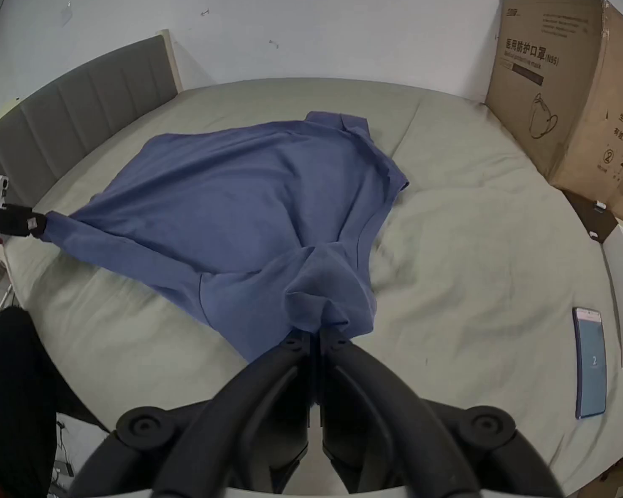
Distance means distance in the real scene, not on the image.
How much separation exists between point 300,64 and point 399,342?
3.548 ft

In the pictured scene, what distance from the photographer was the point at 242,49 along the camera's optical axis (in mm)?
803

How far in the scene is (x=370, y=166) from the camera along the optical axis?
1.072 ft

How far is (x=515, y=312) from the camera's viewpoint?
21.0cm

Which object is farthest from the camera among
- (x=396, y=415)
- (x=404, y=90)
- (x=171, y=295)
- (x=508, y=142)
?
(x=404, y=90)

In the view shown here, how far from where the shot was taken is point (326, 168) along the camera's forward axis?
307mm

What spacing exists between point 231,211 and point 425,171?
0.321 m

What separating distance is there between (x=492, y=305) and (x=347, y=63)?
0.997 meters

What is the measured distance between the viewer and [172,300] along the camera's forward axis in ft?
0.753

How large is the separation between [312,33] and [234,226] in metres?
0.955

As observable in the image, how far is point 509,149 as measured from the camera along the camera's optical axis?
1.459 ft

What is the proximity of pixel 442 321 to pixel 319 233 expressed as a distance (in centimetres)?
16.1

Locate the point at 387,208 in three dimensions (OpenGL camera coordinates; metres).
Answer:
(0.098, 0.051, -0.296)

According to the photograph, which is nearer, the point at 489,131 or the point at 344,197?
the point at 344,197

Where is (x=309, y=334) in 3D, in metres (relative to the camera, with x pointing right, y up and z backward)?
(-0.001, -0.038, -0.102)

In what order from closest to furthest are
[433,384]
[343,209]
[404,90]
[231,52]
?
[433,384] < [343,209] < [404,90] < [231,52]

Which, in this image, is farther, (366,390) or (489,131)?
(489,131)

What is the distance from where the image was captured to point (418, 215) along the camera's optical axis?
306 mm

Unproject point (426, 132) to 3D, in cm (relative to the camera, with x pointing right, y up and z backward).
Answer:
(27.0, 26.9, -47.2)

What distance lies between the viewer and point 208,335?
226 mm

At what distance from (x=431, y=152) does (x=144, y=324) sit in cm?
55.0

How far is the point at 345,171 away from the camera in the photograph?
1.017 feet

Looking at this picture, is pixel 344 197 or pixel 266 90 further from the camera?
pixel 266 90
